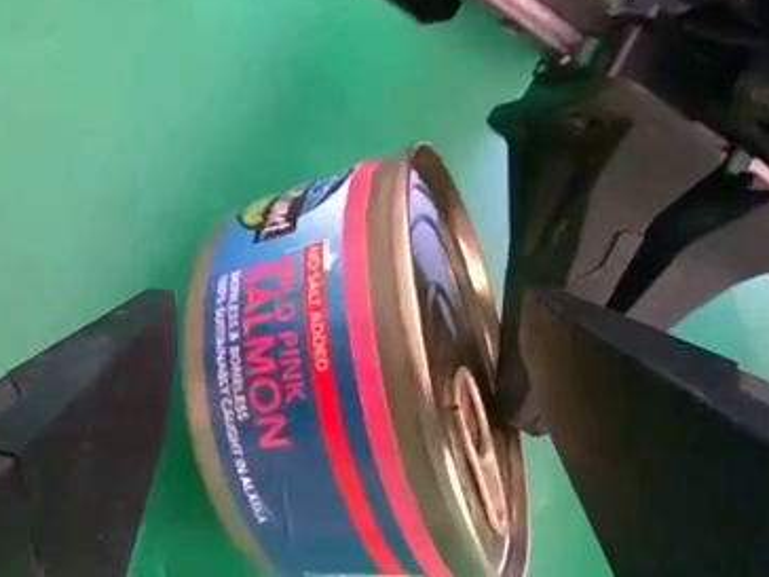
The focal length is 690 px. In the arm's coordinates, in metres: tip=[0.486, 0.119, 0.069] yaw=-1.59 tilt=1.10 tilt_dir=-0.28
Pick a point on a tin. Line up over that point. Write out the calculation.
Tin: pixel (343, 377)
Spot straight below the gripper: (349, 321)
Gap right in the image ~ 0.001 m
Gap up in the image ~ -0.007 m
Image right, in the arm's axes = (cos(yaw), sin(yaw)) = (cos(-1.59), sin(-1.59)) = (-0.019, -1.000)
Image up, in the arm's axes = (-sin(yaw), cos(yaw)) = (1.000, -0.019)
Move = gap right * image right + gap up * image up = 0.001 * (-0.019, -1.000) + (-0.007) * (1.000, -0.019) = (-0.007, -0.001) m
Goal = tip + move = (0.486, 0.119) + (-0.007, -0.001) = (0.479, 0.118) m
Length of the move = sqrt((-0.007)**2 + (-0.001)**2) = 0.007 m
Lined up to begin with (within 0.02 m)? 0.007 < 0.02, so yes
